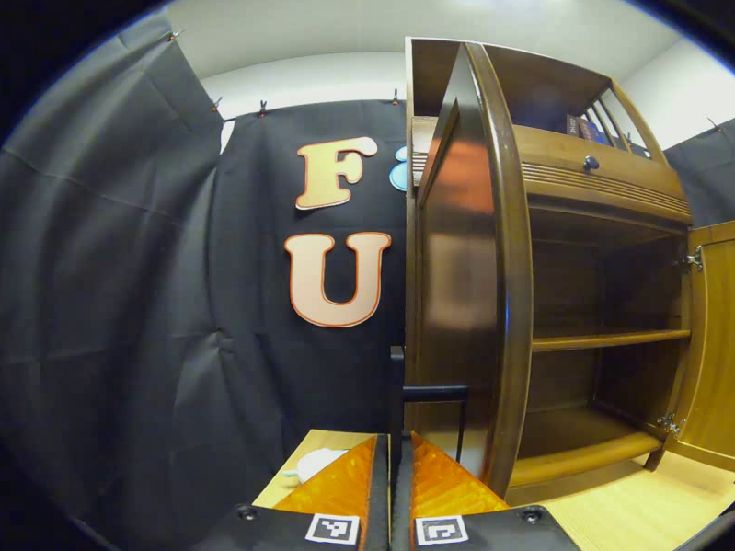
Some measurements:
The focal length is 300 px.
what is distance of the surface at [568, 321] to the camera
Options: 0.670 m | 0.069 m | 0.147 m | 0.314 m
0.670 m

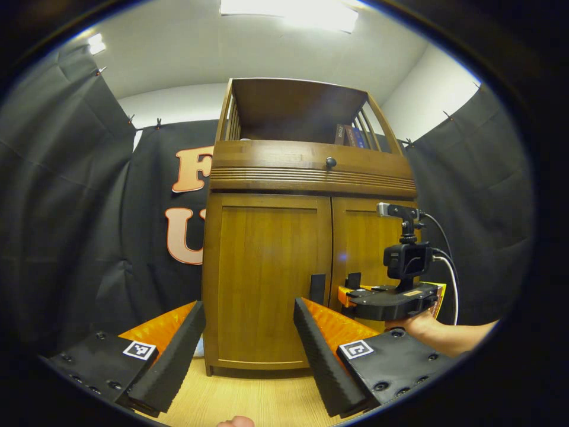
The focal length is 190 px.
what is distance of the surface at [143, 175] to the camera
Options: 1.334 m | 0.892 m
0.892 m

